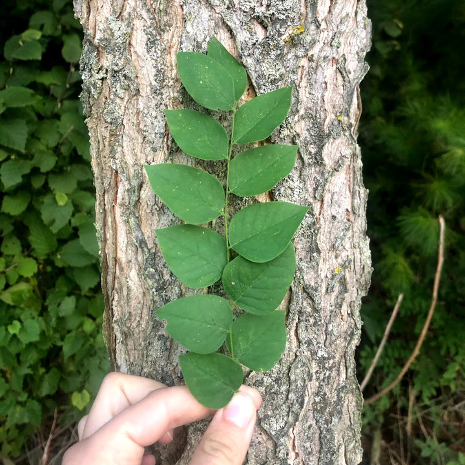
Query: Estimate depth: the thin twig at [427, 317]. In m, please.
Result: 0.641 m
